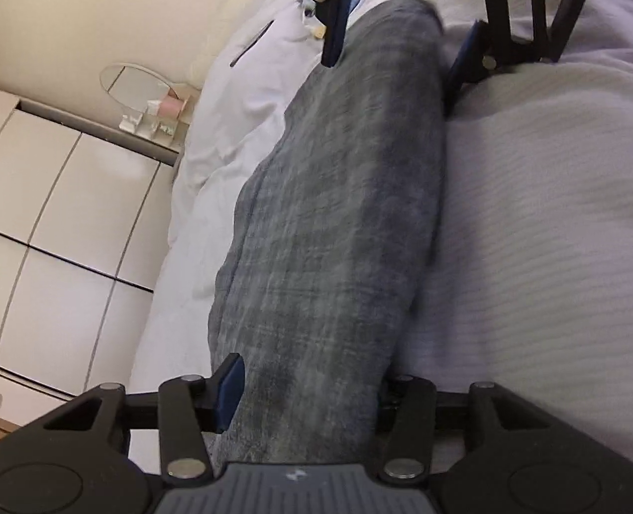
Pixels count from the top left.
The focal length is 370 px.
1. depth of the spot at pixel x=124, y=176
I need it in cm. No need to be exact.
253 cm
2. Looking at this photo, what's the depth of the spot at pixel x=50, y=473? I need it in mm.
45 mm
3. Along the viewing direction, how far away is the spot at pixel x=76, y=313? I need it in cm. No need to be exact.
217 cm
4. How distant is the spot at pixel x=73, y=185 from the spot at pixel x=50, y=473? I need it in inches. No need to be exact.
114 in
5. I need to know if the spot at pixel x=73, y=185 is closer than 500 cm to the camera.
yes
